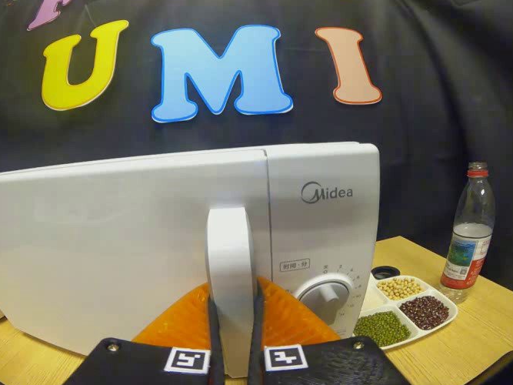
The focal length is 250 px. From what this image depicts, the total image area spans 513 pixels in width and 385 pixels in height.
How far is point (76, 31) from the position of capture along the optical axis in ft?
1.554

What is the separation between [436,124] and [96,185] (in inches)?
32.50

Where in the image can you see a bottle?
(469, 235)

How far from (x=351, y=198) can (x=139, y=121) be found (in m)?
0.568

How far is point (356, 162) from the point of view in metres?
0.130

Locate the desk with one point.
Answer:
[475, 341]

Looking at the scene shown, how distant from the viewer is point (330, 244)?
137mm

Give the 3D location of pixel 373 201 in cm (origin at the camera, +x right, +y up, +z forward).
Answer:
(6.9, -0.6, 13.7)

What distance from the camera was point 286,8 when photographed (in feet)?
1.786

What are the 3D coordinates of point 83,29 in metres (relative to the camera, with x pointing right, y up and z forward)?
(-0.527, 0.584, 0.478)

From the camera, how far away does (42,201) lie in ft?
0.370

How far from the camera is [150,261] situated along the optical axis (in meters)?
0.126

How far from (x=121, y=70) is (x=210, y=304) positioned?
2.227 ft

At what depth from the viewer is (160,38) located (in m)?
0.519

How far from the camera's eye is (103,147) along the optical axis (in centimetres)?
54.2

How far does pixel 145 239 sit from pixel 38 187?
80 millimetres

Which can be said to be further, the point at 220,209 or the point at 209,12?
the point at 209,12

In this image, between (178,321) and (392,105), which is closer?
(178,321)
